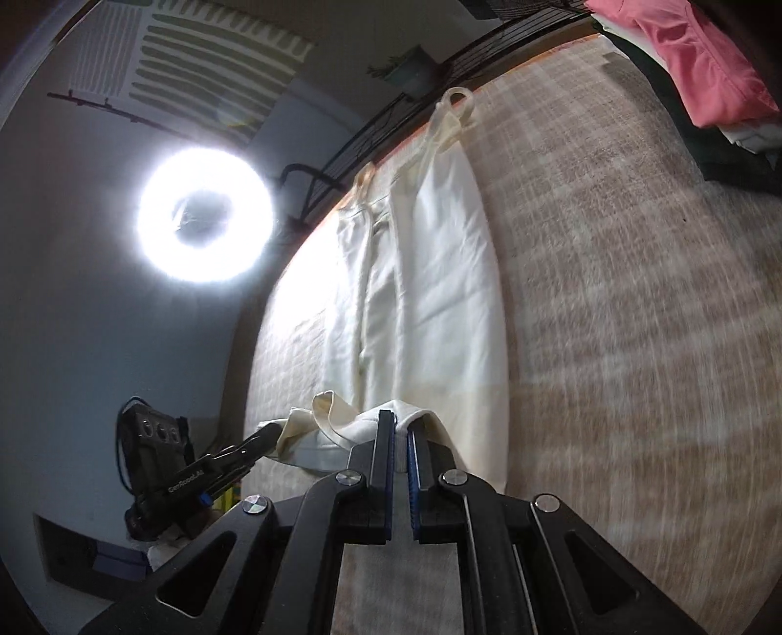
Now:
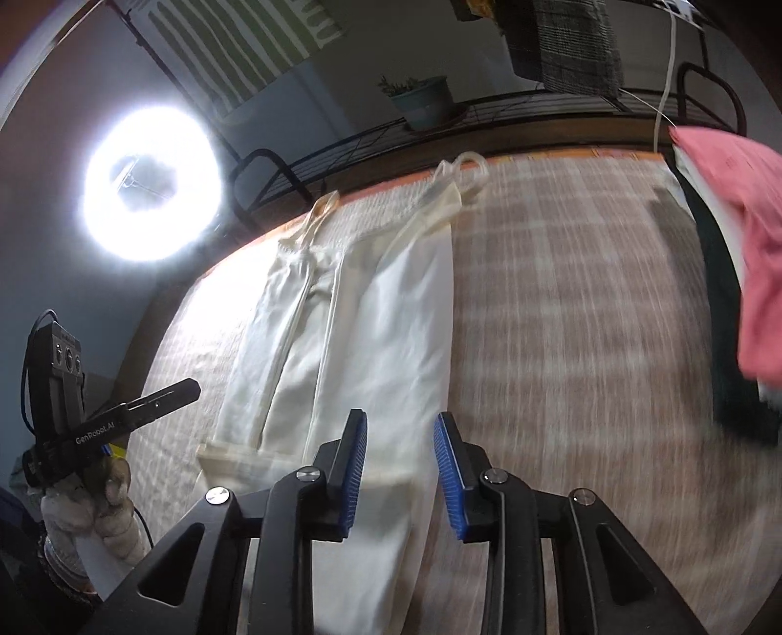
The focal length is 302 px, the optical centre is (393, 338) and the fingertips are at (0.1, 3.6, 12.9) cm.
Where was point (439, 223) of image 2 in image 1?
[448, 141]
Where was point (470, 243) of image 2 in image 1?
[478, 147]
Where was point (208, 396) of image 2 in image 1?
[311, 348]
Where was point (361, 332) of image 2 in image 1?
[418, 231]
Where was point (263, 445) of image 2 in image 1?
[364, 345]
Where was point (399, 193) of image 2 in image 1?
[417, 141]
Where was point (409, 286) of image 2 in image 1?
[440, 184]
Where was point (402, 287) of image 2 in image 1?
[436, 187]
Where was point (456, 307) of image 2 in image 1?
[480, 185]
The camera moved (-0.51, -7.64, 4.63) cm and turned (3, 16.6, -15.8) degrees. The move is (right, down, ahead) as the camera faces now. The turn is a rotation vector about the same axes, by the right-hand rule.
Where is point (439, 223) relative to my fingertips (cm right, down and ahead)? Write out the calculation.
Match in image 1: (448, 141)
Lens distortion: too large to triangulate
Estimated depth ≈ 23.0 cm
Right of the camera ≈ 3.7 cm
Down from the camera ≈ -9.3 cm
Offset = (right, down, depth) - fingertips = (3.7, -9.3, 23.0) - (0.1, 3.6, 12.9) = (3.6, -12.9, 10.1) cm
Is that point where the fingertips would close? no
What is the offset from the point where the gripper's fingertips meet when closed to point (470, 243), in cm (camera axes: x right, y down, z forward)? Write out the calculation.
Match in image 1: (478, 147)
Lens distortion: too large to triangulate
Estimated depth ≈ 21.2 cm
Right of the camera ≈ 5.7 cm
Down from the camera ≈ -7.0 cm
Offset = (right, down, depth) - fingertips = (5.7, -7.0, 21.2) - (0.1, 3.6, 12.9) = (5.6, -10.6, 8.3) cm
Is that point where the fingertips would close? no
